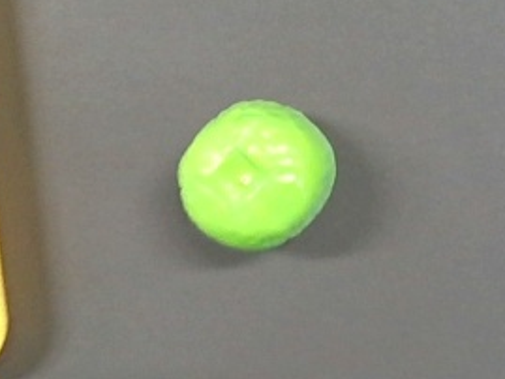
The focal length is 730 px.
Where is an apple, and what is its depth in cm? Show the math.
Pixel: (258, 173)
Opposite edges: (200, 232), (310, 122)
Size in pixels = sqrt((310 - 200)^2 + (232 - 122)^2) = 156 px
Physical size: about 7.2 cm
Depth = focal length * physical size / size in pixels = 730 * 7.2 / 156 = 33.7 cm
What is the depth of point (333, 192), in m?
0.387
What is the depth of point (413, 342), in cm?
39.2
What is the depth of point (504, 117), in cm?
37.5
